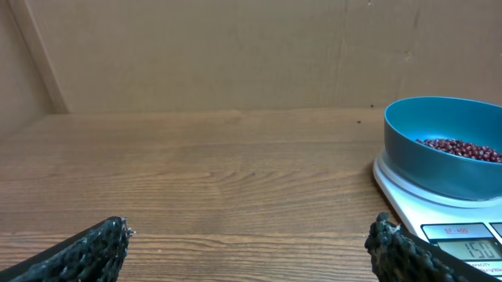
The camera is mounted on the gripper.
left or right for the display Answer: right
Is the bowl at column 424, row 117 on the left or right of the gripper as seen in the photo? Answer: right
Which vertical adjustment, up or down in the camera picture, aims the jaws straight at the display? Answer: down
hmm, the white scale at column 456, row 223... left of my hand or right? Answer: right
Looking down the gripper's axis, how far ahead of the tips is the white scale? Round it. Answer: 5 inches
